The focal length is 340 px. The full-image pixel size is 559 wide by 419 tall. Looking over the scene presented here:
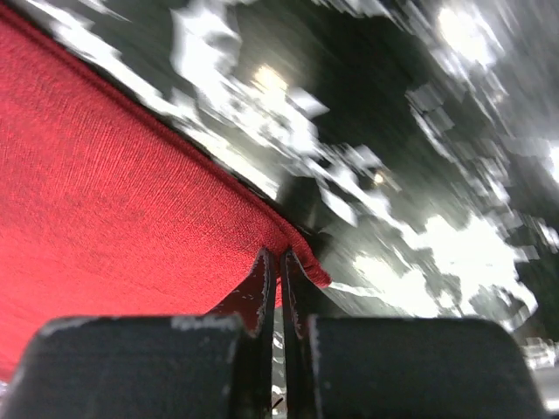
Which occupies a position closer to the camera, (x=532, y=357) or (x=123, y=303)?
(x=532, y=357)

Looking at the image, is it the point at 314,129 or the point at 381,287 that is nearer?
the point at 314,129

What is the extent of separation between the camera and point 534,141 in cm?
9.5

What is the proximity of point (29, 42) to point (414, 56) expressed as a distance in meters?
0.114

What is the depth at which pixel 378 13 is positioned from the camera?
82 mm

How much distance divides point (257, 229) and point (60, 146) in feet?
0.261

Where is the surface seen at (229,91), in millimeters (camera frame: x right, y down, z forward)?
(-16, -37, 104)

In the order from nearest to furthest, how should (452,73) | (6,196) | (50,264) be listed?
(452,73) → (6,196) → (50,264)

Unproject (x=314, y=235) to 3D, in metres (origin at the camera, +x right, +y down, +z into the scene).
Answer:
(0.013, 0.009, 0.139)

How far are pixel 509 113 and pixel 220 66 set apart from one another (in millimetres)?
81

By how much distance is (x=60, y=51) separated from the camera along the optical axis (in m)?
0.105

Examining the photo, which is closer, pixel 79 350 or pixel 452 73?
pixel 79 350

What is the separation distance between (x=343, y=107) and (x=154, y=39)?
58 mm

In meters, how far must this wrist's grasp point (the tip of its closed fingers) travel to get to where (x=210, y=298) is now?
0.051

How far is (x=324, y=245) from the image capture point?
0.464 feet

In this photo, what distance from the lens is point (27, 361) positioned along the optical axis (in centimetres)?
3.1

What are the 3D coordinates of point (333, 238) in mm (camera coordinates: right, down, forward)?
(20, 10, 138)

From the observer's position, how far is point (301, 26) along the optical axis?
0.288 ft

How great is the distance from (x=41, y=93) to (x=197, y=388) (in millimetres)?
124

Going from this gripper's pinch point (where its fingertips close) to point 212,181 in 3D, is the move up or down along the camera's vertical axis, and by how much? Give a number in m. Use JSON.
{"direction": "up", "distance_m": 0.031}

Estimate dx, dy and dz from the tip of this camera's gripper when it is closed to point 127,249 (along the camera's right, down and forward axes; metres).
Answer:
(-0.071, -0.003, 0.009)

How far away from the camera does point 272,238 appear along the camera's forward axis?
139 mm

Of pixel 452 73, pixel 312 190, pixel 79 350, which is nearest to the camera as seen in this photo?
pixel 79 350

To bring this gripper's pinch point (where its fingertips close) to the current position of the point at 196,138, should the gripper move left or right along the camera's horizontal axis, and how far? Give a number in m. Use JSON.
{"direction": "left", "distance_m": 0.028}

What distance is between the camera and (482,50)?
0.273 ft

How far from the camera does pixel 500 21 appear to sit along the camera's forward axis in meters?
0.078
